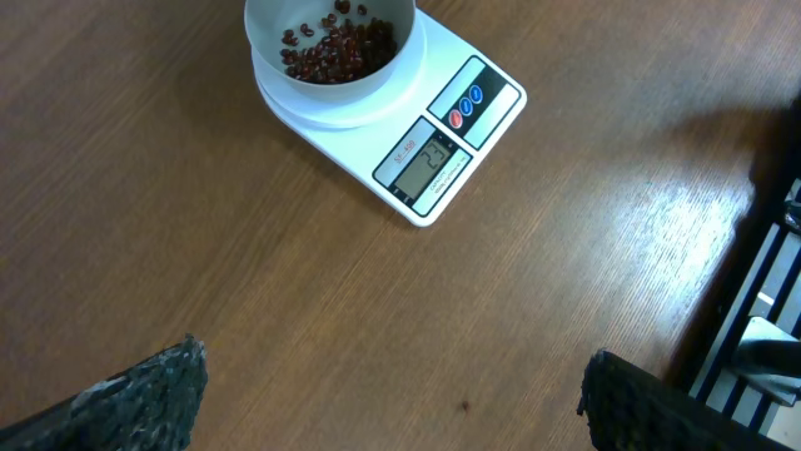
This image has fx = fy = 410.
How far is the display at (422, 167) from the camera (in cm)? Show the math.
Physical size ≈ 5.1 cm
Edge pixels: (404, 191), (442, 144)
Size in pixels = √((442 − 404)² + (191 − 144)²) = 60 px
Depth = focal length × physical size ÷ size in pixels = 410 × 5.1 ÷ 60 = 34.9 cm
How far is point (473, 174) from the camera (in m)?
0.350
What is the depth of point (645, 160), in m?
0.356
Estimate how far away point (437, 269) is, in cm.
33.2
